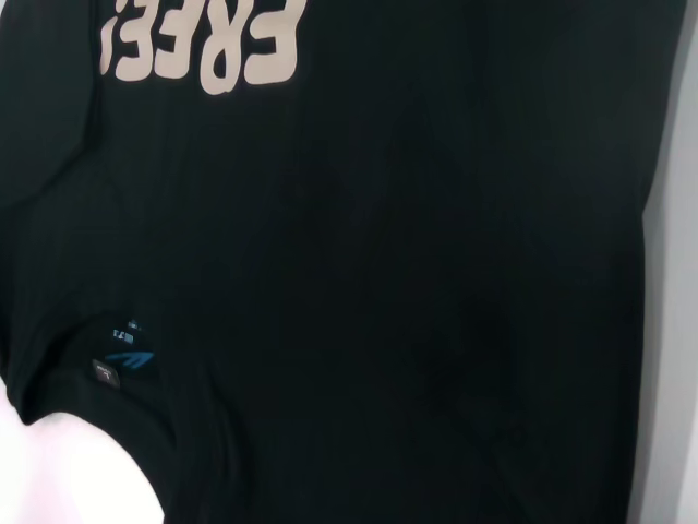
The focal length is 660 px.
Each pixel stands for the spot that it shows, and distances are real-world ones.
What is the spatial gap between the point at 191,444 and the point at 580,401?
178mm

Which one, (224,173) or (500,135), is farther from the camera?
(224,173)

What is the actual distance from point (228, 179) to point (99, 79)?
14.7cm

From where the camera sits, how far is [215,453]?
287 millimetres

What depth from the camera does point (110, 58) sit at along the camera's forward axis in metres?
0.39

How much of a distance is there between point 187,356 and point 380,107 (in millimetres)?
146

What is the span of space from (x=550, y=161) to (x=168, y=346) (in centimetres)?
20.0

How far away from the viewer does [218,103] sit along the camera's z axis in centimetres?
32.1

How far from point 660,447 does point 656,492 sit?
1.2cm

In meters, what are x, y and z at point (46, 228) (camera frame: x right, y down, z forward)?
(-0.191, -0.022, 0.412)

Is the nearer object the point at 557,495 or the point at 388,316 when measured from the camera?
the point at 557,495

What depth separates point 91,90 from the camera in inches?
15.75

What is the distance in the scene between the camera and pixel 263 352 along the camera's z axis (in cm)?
27.8

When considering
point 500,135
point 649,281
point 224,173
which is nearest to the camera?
point 649,281

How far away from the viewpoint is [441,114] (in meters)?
0.24

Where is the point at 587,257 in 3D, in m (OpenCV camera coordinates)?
(0.069, -0.002, 0.198)

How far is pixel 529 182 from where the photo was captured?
21.2 cm

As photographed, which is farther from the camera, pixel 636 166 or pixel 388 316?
pixel 388 316

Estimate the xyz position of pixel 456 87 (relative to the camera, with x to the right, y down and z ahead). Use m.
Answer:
(0.036, -0.062, 0.234)

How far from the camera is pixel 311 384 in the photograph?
25.9 cm

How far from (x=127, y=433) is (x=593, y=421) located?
0.23m

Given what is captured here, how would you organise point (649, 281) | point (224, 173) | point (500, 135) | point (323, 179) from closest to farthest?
point (649, 281), point (500, 135), point (323, 179), point (224, 173)

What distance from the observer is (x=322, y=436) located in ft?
0.83
